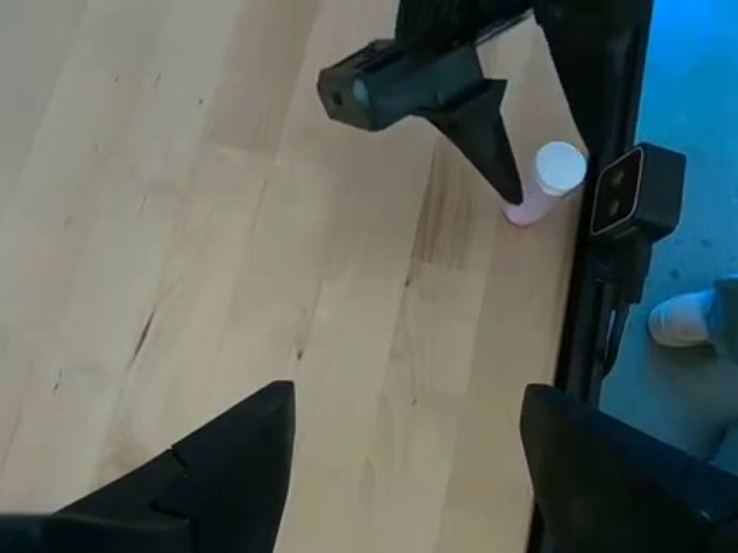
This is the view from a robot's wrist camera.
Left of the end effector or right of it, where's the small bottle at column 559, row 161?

Right.

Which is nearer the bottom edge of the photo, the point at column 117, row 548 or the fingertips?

The point at column 117, row 548.

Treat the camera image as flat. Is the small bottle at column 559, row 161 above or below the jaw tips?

Above.

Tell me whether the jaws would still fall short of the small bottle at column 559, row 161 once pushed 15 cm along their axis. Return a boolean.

True

